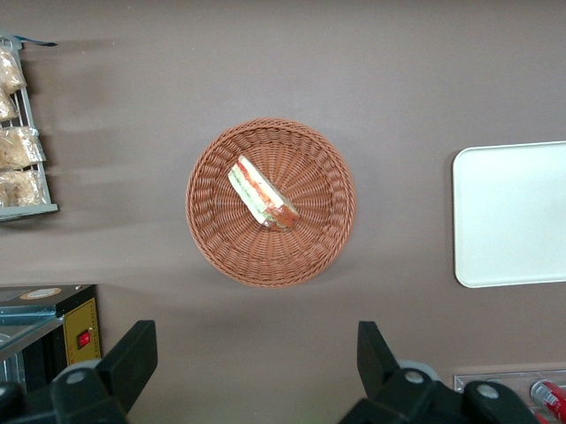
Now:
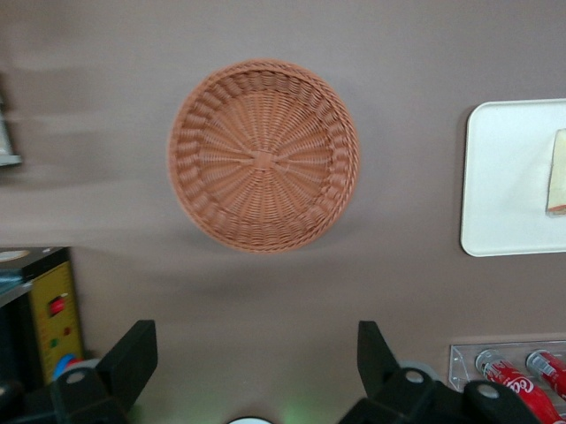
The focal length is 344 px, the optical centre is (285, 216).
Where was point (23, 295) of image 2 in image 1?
[56, 329]
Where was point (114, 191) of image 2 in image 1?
[138, 233]
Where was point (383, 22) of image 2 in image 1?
[371, 83]
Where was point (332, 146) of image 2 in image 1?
[331, 189]
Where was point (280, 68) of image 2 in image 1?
[283, 125]
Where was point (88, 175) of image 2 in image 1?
[116, 219]
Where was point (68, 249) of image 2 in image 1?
[96, 286]
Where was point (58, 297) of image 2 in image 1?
[86, 330]
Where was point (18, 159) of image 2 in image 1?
[55, 207]
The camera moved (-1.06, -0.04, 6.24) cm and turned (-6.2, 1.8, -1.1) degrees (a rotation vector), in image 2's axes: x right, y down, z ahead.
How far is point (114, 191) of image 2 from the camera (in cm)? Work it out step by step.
Same point in image 1: (138, 233)
Lens distortion: small
Corrected for the turn = (138, 233) rotated by (6.2, -1.8, 1.1) degrees = (125, 193)
Parallax in x = 125 - 114 = 11 px
Pixels from centre = 125 - 285 = -160 px
Depth = (focal length × move right - pixels from centre × move ahead) / parallax = (344 × (-1.06) - (-160) × 6.24) / 11 = (-364.64 - (-998.4)) / 11 = 633.76 / 11 = 57.6 cm
